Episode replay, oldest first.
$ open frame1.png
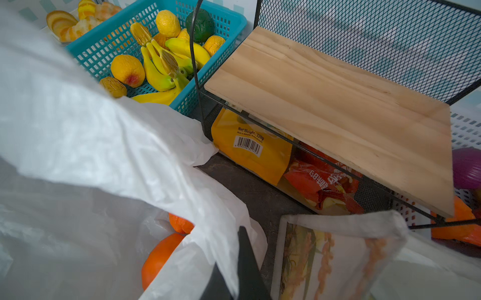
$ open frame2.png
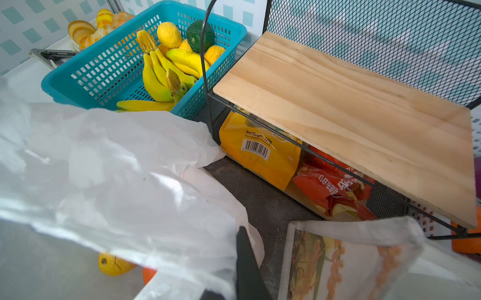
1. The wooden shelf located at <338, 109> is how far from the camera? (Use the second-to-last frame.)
Approx. 0.208 meters.
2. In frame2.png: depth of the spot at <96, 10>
Approx. 0.604 meters.
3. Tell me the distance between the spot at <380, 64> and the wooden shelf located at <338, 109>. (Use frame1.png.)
Approx. 0.294 meters.
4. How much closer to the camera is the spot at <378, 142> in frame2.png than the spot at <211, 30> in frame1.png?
0.234 meters.
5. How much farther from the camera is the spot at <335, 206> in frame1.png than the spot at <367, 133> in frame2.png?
0.047 meters.
